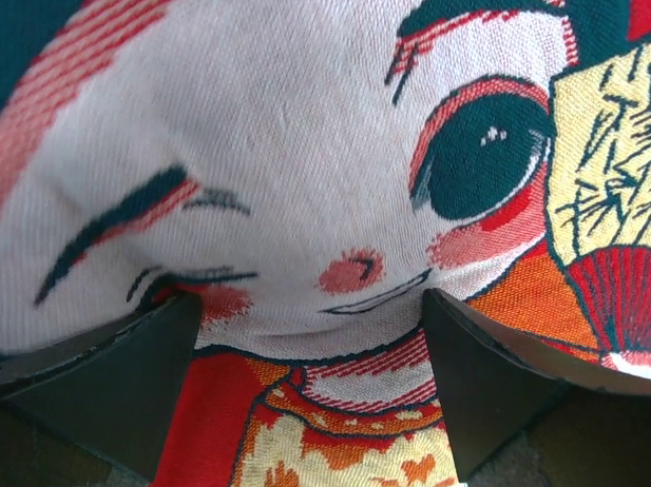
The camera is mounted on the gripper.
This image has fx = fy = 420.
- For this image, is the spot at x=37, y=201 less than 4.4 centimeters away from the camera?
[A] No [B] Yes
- A
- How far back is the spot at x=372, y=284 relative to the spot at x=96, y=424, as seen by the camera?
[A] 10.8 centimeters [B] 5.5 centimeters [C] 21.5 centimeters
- B
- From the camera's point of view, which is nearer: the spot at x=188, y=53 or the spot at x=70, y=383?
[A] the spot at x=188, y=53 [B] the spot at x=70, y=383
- B
